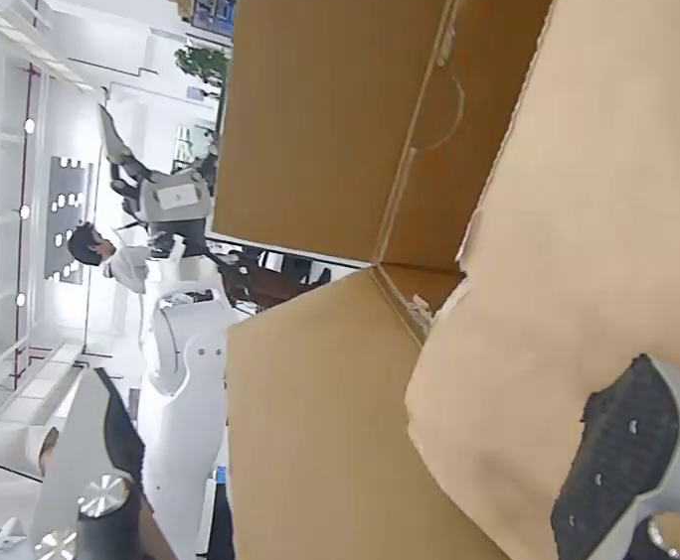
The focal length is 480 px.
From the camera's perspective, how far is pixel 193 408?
489mm

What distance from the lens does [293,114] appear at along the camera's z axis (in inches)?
12.39

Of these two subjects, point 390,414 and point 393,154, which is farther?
point 393,154

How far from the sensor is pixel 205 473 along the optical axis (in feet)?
1.724

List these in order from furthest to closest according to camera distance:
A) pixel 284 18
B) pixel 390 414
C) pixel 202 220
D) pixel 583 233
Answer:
pixel 202 220 > pixel 284 18 > pixel 390 414 > pixel 583 233

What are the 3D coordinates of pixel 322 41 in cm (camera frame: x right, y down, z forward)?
(-1.3, -14.1, 30.2)

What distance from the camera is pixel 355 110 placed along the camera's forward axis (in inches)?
12.55

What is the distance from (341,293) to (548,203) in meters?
0.201

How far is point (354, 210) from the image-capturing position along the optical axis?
344 millimetres

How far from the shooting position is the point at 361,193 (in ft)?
1.114

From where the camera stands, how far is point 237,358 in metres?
0.306

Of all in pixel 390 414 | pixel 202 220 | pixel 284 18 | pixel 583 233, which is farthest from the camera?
pixel 202 220

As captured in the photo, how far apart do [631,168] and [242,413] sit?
21.4 cm

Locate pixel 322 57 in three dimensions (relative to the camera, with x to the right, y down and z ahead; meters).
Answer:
(-0.014, -0.133, 0.305)

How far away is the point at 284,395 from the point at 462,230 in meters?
0.186

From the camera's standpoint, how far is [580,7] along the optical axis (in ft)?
0.494

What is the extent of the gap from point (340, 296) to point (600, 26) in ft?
0.736

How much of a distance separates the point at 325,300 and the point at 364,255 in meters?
0.049

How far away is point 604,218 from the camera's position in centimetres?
13.6

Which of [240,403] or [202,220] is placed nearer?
[240,403]

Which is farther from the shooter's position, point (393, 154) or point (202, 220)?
point (202, 220)

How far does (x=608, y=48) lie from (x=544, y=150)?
0.032m

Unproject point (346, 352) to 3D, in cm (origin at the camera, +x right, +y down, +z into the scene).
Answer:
(0.0, 4.3, 27.6)
